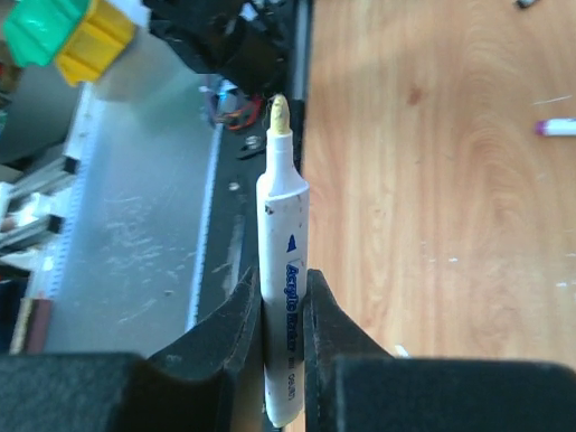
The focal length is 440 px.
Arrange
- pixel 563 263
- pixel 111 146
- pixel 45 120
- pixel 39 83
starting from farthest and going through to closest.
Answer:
pixel 39 83 → pixel 45 120 → pixel 111 146 → pixel 563 263

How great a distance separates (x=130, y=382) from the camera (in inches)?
1.54

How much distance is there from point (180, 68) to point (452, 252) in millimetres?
508

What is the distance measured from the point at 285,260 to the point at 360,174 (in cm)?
26.9

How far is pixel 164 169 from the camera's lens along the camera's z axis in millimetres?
581

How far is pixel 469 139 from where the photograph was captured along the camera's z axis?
0.310 m

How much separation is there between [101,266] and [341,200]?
0.395m

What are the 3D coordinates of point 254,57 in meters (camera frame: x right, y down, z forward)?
(-0.033, -0.156, 0.434)

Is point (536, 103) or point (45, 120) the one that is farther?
point (45, 120)

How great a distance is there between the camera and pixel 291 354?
0.400 feet

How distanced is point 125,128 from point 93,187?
109 millimetres

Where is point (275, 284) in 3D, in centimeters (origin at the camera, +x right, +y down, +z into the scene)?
(-0.3, 1.8, 11.2)

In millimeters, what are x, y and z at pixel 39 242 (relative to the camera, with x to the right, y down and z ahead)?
(-443, 47, 791)

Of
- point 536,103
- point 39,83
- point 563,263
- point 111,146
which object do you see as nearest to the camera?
point 563,263

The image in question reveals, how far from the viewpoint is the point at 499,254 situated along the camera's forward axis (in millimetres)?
271

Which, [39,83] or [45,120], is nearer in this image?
[45,120]

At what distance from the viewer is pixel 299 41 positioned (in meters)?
0.473

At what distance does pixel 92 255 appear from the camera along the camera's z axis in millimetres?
638

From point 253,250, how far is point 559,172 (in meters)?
0.262

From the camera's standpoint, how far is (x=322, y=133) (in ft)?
1.349

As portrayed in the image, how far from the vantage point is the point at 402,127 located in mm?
353

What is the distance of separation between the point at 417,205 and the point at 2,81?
4.937 m
